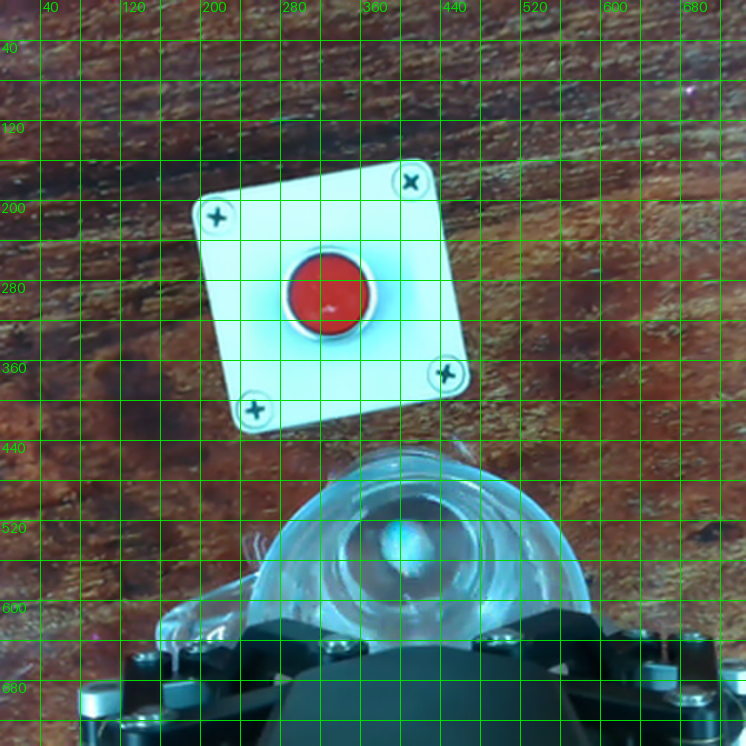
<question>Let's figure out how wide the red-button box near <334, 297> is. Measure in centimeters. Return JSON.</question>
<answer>{"estimate_cm": 2.4}</answer>
